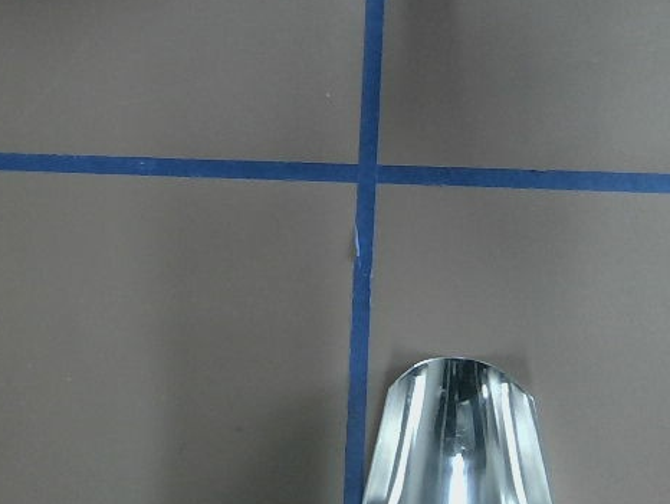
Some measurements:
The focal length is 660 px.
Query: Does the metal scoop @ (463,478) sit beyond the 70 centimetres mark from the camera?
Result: no
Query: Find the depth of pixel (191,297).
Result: It's about 36.1 centimetres away.
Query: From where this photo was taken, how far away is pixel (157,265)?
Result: The depth is 36.3 centimetres.
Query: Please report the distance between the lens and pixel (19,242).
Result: Roughly 37.2 centimetres.
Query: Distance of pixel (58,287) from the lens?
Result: Somewhere near 36.9 centimetres.
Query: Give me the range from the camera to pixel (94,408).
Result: The depth is 36.7 centimetres.
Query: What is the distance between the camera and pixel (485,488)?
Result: Pixel (485,488) sits about 32.4 centimetres away.
